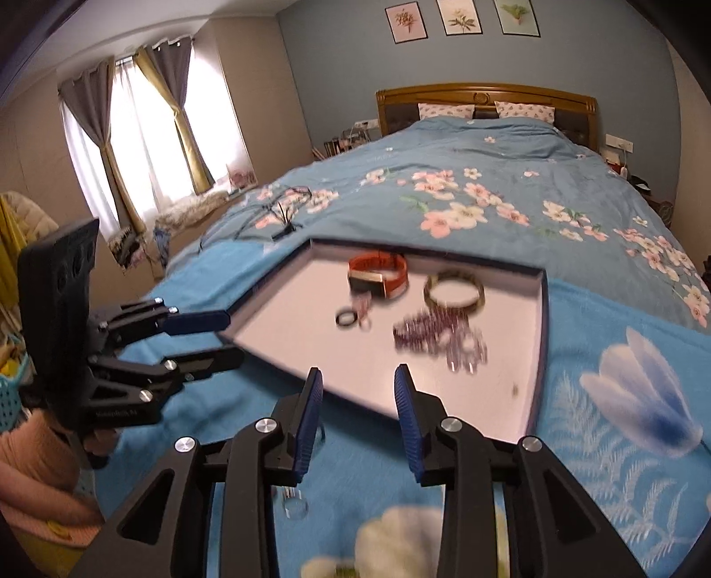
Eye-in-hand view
Of pixel x=492, y=202 and pixel x=385, y=164, which is a longer way from the camera?
Pixel x=385, y=164
How far does the camera sit from pixel x=316, y=141?
256.3cm
Is pixel x=341, y=401 nearer the camera than pixel x=281, y=119 is? Write 1 for yes and 0 for no.
1
Pixel x=563, y=400 — depth?
15.3cm
How much distance separates the camera from pixel x=154, y=160?
164.7cm
Distance from pixel x=154, y=160 to pixel x=385, y=164?
218.3cm
